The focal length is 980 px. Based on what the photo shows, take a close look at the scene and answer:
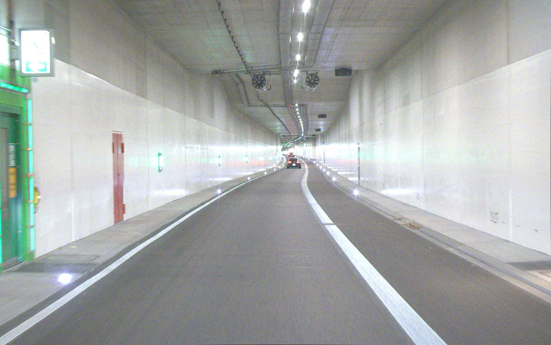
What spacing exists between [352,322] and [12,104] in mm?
5732

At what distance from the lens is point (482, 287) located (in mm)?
11785

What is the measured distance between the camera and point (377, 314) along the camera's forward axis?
9.80 m

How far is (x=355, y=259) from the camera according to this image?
1481cm

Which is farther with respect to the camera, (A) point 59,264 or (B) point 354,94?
(B) point 354,94

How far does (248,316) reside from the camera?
9.58m

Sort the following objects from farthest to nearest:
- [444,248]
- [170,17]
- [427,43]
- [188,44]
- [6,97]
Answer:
[188,44] → [427,43] → [170,17] → [444,248] → [6,97]

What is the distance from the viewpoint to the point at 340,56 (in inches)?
1343

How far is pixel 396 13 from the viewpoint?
78.2ft

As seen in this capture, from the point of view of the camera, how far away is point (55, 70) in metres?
12.9

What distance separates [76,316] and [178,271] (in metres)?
3.82

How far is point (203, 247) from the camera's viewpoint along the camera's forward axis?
16609 millimetres

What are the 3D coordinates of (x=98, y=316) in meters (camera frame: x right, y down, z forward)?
(-1.70, 1.42, 9.55)

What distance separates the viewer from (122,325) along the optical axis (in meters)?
9.00

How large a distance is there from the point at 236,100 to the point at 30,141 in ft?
155

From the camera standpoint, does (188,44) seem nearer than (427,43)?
No

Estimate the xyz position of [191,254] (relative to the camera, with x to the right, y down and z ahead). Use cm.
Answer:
(-129, 134, 1551)

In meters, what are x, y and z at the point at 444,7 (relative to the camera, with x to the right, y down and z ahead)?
(3.98, -3.74, 22.97)

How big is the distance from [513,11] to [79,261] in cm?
858

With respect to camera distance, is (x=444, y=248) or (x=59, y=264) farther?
(x=444, y=248)

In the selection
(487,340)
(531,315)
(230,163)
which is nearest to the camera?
(487,340)

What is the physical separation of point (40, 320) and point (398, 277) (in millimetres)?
5203

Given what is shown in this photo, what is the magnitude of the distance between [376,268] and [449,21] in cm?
1118
